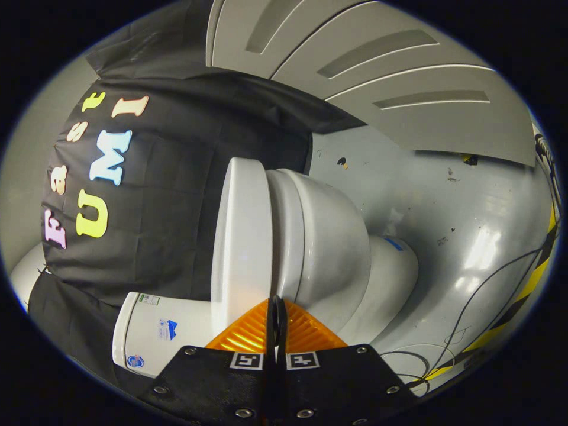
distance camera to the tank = 29.6 cm
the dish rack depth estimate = not in view
